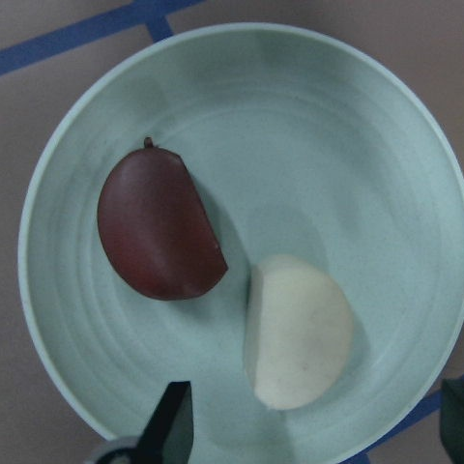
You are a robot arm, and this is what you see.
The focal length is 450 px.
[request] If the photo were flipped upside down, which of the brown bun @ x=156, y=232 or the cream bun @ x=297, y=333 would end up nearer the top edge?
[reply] the cream bun
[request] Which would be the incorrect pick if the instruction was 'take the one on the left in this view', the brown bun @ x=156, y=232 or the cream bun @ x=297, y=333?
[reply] the cream bun
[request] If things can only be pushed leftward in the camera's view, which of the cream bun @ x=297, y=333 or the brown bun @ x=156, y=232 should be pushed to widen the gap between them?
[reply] the brown bun
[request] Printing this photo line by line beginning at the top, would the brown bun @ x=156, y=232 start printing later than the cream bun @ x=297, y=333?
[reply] no
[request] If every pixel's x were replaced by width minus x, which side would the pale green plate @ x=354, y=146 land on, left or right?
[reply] left
